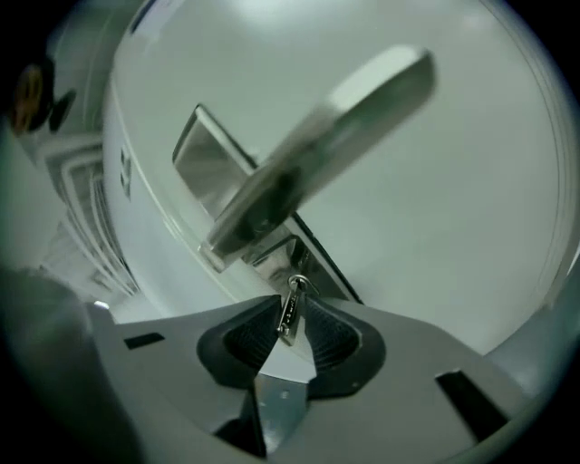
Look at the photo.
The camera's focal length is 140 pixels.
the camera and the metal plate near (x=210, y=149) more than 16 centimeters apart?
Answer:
no
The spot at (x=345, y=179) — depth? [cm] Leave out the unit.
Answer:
9.3
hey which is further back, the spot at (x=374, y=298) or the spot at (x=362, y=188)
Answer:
spot at (x=374, y=298)
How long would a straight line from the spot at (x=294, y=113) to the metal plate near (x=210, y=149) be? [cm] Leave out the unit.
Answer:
7.6
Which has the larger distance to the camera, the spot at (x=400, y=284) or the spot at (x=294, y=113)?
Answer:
spot at (x=400, y=284)
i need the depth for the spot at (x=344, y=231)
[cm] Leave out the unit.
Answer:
10.7
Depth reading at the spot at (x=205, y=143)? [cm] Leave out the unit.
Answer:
10.0
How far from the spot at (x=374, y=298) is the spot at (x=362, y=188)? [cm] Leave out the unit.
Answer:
11.3
